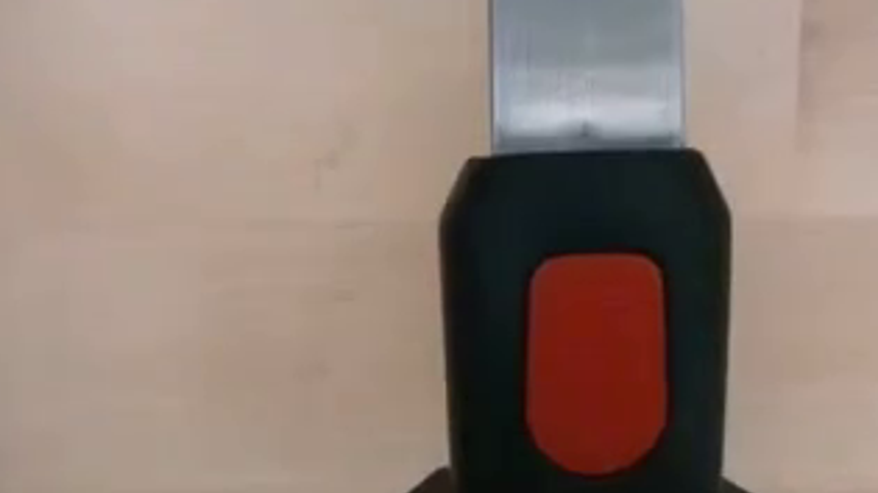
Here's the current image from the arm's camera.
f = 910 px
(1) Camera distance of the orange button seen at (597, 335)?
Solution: About 3.2 inches.
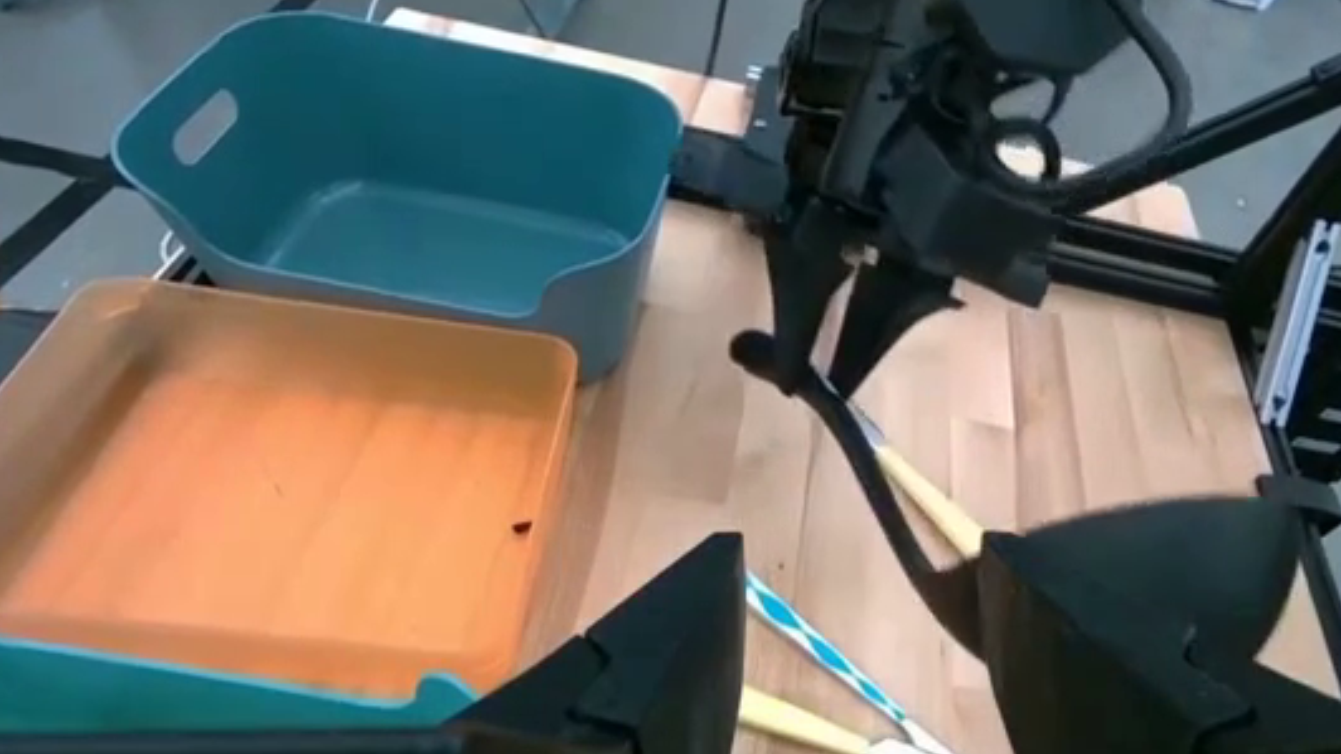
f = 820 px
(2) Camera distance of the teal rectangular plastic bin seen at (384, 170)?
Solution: About 22.6 inches.
